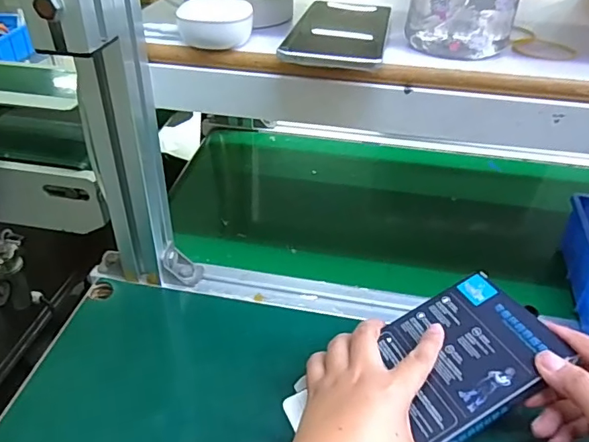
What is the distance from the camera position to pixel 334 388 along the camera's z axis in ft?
1.099

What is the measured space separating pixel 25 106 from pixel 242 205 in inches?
15.22

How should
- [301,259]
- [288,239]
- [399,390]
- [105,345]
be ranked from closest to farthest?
[399,390]
[105,345]
[301,259]
[288,239]

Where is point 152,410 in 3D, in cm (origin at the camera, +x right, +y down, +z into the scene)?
(-11.0, 14.6, 37.9)

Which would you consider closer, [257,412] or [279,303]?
[257,412]

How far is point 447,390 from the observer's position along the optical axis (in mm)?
357

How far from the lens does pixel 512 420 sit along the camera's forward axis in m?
0.396

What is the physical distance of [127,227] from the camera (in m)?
0.443

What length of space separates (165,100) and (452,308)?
0.960ft

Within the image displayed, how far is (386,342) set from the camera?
39.4cm

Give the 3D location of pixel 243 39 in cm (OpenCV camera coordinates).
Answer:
(-3.9, -14.1, 37.2)

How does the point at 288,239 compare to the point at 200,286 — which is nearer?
the point at 200,286

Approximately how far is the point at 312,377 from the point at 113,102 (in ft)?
0.834

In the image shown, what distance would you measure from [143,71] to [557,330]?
14.58 inches

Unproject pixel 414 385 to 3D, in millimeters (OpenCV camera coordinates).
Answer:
(80, 110, 333)

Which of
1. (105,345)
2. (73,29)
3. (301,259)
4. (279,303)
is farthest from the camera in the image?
(301,259)

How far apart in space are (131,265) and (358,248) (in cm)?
54.2

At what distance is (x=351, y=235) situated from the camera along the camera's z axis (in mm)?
932

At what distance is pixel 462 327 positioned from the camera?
388 mm

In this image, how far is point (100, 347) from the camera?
41.4 cm

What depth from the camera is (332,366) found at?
0.358 meters

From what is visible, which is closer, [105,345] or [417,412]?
[417,412]

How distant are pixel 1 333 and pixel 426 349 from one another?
0.917 meters
